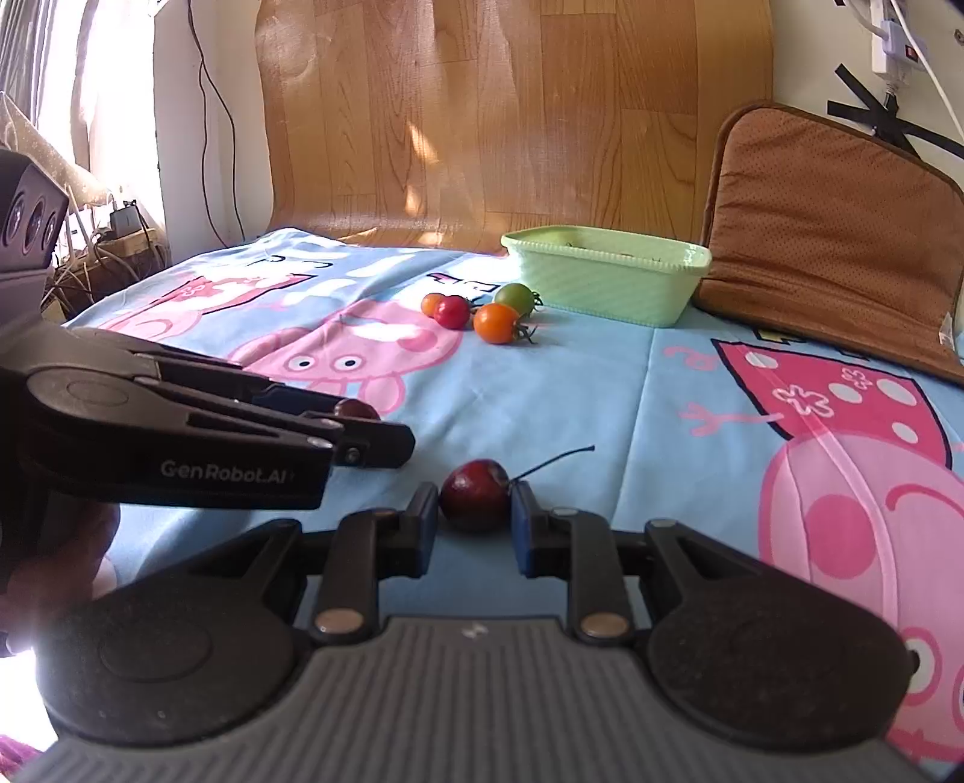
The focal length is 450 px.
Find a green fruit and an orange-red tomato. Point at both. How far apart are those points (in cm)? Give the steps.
Green fruit: at (513, 294), depth ≈ 32.2 cm
Orange-red tomato: at (493, 321), depth ≈ 28.9 cm
Difference in the image plane ≈ 3.0 cm
Depth difference = 32.2 − 28.9 = 3.3 cm
Straight-line distance = √(difference in the image plane² + depth difference²) = √(3.0² + 3.3²) = 4.5 cm
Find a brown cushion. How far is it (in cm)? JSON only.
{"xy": [835, 237], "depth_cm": 36.3}
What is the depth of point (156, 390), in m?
0.11
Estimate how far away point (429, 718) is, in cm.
3.9
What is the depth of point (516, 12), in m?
0.40
